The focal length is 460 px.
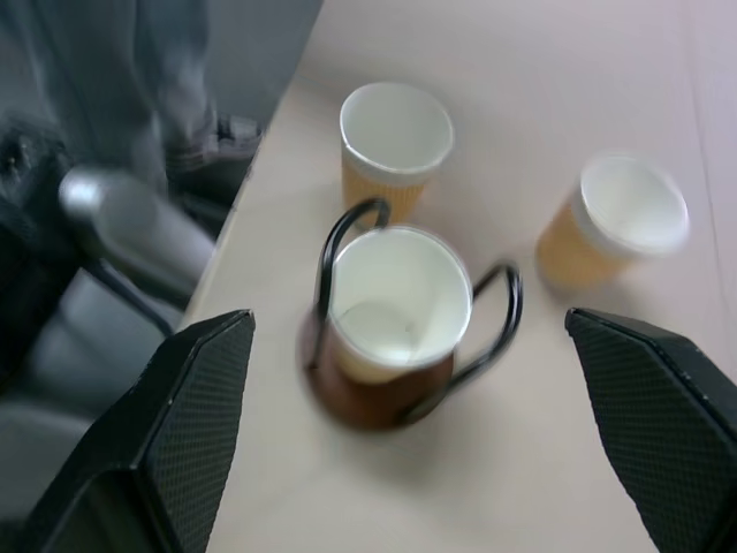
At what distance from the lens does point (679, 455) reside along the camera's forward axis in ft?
0.22

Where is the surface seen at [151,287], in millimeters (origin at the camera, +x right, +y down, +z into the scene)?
(-229, 8, 491)

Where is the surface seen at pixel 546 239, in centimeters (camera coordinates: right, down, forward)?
(13.6, -3.1, 33.9)

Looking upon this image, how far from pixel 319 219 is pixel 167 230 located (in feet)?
0.69

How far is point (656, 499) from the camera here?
0.07 m

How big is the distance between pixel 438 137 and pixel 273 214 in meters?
0.13

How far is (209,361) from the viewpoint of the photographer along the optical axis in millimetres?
77

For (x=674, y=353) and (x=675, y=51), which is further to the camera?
(x=675, y=51)

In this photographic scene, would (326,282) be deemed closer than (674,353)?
No

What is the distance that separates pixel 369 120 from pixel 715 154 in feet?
1.21

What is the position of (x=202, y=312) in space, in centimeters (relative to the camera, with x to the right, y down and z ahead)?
(-10.8, 2.2, 30.6)

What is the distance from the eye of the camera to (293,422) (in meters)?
0.28

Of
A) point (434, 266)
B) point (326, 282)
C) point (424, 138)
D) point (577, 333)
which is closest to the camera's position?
point (577, 333)

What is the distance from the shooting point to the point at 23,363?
38.0 centimetres

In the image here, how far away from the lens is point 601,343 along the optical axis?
9.1 centimetres

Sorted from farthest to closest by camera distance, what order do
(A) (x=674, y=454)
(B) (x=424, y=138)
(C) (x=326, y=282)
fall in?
(B) (x=424, y=138) > (C) (x=326, y=282) > (A) (x=674, y=454)

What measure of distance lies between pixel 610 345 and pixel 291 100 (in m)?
0.36

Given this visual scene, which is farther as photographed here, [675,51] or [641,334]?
[675,51]

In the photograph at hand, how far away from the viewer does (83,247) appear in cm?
42.7

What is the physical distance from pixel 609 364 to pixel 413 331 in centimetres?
21.0

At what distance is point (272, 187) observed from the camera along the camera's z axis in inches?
13.94

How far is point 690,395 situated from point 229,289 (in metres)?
0.29

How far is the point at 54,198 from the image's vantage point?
1.349 ft
